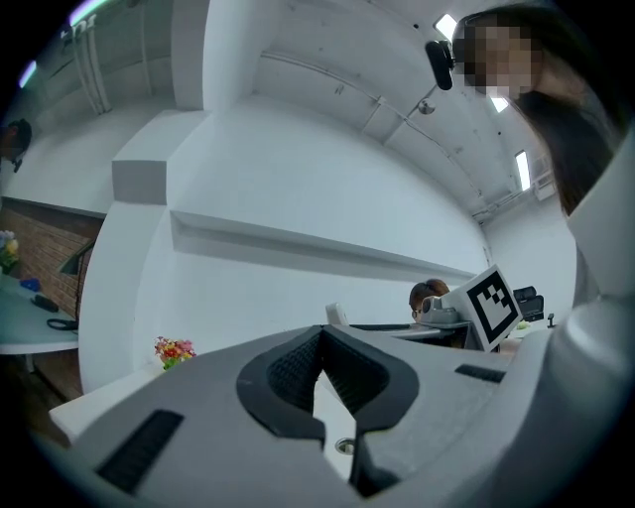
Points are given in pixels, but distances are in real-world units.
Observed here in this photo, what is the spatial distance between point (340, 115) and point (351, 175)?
1.073 m

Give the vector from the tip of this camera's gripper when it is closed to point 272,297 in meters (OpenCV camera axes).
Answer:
(-0.254, 0.182, 0.649)

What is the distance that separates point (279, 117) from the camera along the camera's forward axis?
3.568 ft

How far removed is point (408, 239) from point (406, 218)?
23.8cm

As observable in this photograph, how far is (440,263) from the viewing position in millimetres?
1255

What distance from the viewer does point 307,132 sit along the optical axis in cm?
114.2

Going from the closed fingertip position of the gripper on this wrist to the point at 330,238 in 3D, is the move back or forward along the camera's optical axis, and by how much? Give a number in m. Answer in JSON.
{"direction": "forward", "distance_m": 0.717}

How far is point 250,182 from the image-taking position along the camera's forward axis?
2.473 ft

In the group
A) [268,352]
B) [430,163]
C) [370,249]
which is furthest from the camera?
[430,163]

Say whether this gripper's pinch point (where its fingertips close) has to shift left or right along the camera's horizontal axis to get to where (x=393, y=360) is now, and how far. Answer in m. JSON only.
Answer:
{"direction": "right", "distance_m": 0.028}

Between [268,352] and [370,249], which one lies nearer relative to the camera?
[268,352]

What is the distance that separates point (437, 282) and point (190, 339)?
124.4 centimetres

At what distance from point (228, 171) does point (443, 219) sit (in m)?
2.422

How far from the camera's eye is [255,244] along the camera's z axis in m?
0.815

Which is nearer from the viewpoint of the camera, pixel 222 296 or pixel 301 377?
pixel 301 377

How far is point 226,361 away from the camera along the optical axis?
0.058 m

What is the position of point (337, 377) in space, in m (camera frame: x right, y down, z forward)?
(0.013, 0.085, 0.085)

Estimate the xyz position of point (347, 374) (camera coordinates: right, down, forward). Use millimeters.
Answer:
(18, 76, 77)

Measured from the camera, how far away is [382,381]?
53mm

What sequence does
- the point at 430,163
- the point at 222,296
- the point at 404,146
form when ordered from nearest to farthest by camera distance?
the point at 222,296 < the point at 404,146 < the point at 430,163

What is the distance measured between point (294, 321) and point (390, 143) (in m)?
2.439

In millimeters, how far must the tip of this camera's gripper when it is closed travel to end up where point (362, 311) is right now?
932

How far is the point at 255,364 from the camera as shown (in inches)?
2.28

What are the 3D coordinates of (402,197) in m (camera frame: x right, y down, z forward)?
(0.847, -0.558, 1.357)

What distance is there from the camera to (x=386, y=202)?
3.908 feet

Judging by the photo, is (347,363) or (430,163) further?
(430,163)

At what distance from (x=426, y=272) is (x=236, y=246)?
1.683 metres
